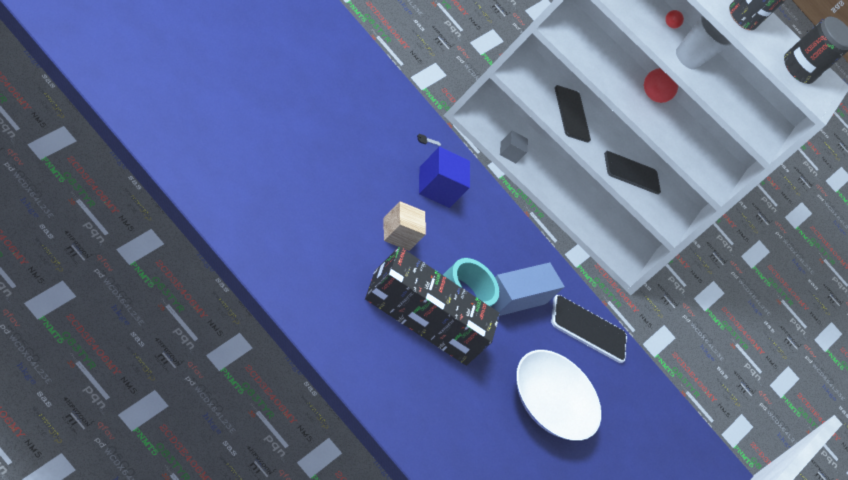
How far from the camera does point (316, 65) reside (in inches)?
151.96

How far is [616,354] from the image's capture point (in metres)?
3.866

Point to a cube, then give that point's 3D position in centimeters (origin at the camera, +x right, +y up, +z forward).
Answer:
(444, 177), at (3.4, 10.5, 378.8)

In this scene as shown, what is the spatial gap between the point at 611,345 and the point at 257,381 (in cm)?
74.0

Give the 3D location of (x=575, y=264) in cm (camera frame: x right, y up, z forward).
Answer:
(33.6, -5.4, 499.2)

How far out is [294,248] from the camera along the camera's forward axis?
3.570 meters

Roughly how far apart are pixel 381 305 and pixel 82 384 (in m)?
0.686

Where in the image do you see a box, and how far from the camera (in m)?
(432, 306), 3.574 m

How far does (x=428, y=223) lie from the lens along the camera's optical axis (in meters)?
3.792

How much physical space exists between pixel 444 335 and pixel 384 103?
1.643ft

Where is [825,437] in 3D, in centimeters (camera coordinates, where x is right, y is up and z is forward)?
(66.6, -32.8, 373.6)

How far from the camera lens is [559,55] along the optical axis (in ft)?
15.817

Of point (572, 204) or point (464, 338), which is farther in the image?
point (572, 204)

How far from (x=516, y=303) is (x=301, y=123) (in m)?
0.467

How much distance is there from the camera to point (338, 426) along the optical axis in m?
4.295

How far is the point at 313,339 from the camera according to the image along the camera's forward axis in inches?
136.95

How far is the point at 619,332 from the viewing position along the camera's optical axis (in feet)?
12.812

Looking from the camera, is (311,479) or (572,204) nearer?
(311,479)

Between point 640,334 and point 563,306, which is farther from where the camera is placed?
point 640,334
